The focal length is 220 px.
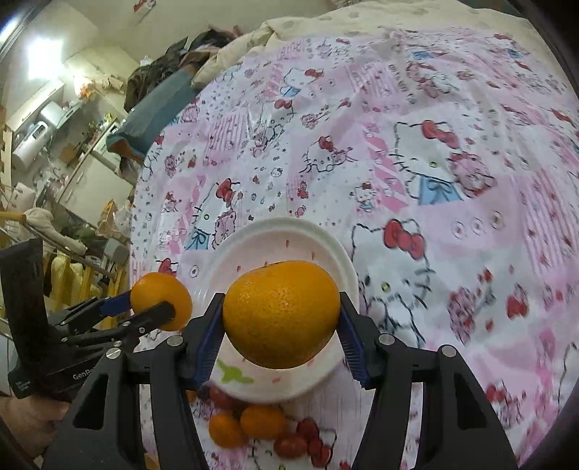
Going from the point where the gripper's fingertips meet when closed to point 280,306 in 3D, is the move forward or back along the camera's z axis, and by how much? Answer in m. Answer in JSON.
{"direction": "back", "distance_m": 0.043}

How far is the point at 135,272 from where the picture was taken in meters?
0.41

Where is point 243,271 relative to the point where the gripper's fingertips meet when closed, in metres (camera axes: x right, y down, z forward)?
(-0.048, 0.001, 0.145)

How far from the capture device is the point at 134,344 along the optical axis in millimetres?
127

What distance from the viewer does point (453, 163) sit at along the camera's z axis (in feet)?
0.59

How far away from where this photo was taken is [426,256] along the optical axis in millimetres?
165

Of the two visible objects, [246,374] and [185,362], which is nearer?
[185,362]

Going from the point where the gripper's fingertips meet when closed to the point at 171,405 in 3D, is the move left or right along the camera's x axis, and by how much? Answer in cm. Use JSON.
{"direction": "left", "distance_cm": 3.0}

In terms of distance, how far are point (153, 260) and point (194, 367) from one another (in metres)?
0.33

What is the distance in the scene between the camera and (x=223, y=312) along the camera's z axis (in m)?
0.10

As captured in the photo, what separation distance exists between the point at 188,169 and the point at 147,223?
0.493ft

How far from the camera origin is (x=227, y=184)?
35.0 centimetres

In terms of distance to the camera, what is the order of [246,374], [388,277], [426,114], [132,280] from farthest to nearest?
[132,280]
[426,114]
[246,374]
[388,277]

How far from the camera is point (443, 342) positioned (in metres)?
0.14

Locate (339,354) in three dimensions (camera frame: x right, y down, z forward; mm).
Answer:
(47, 91, 159)

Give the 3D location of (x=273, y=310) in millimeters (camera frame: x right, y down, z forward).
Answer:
(-3, 27, 86)

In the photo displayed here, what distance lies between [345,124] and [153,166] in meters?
0.41

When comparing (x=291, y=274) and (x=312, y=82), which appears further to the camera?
(x=312, y=82)

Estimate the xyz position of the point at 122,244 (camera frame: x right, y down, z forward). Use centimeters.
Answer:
(-136.9, 3.5, 159.1)

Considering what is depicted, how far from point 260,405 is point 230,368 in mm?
56

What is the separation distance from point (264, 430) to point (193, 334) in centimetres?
15.2

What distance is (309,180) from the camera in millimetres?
274

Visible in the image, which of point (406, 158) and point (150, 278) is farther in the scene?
point (406, 158)

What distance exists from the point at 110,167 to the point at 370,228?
9.043 ft

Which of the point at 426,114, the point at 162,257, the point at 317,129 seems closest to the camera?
the point at 426,114

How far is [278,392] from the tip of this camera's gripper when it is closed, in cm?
10.2

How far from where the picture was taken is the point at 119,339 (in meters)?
0.12
